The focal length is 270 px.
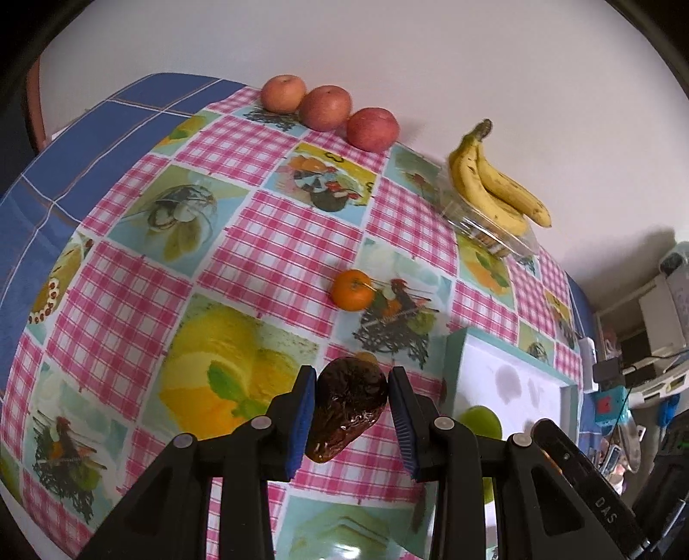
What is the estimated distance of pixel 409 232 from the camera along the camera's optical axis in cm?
30.0

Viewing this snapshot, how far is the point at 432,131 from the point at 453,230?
0.646 ft

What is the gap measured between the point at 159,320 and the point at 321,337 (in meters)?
0.14

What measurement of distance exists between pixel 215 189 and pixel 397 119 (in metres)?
0.33

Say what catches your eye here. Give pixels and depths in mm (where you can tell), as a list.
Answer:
- clear plastic box (491,233)
- tangerine (352,290): 215 mm
- dark brown wrinkled avocado (349,414): 108 mm
- white tray (517,375): 287 mm

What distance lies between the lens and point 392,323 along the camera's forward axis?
25.0cm

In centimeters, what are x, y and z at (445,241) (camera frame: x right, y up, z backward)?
(12.6, 8.0, -32.2)

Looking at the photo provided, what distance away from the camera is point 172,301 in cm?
18.0

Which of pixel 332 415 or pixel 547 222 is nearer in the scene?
pixel 332 415

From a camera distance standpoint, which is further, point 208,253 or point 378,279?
point 378,279

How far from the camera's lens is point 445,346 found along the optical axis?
26.3cm

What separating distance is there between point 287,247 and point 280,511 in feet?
0.74

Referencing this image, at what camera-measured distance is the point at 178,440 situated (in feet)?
0.20

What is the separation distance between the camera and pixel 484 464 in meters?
0.06

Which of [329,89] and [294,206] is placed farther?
[329,89]

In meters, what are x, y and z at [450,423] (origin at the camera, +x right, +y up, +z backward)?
(0.033, -0.039, -0.075)

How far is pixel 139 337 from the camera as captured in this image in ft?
0.52

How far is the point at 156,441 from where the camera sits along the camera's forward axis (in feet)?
0.44
